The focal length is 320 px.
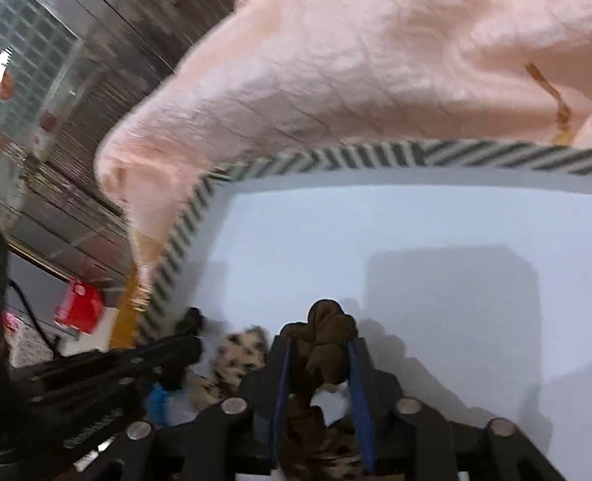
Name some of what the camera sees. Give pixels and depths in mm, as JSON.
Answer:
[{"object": "brown scrunchie", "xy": [327, 341], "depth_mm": 119}]

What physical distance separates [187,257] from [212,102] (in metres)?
0.125

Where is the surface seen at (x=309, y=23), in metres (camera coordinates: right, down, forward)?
(0.006, -0.135, 0.160)

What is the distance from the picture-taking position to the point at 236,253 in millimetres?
243

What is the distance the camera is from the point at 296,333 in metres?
0.126

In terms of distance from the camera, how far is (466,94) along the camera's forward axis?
0.141 meters

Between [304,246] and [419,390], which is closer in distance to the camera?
[419,390]

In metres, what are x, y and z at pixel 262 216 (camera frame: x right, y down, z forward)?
(-0.026, -0.019, 0.245)

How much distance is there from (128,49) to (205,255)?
511mm

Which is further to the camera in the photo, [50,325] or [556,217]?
[50,325]

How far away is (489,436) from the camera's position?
54 millimetres

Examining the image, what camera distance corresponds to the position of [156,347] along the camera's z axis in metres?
0.162

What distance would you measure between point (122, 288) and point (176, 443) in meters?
2.379

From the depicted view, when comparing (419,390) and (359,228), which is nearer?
(419,390)

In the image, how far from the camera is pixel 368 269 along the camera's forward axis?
0.575 feet

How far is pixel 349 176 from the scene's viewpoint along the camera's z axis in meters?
0.201

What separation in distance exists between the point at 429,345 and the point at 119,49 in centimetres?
68.7

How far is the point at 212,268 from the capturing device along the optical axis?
250 millimetres
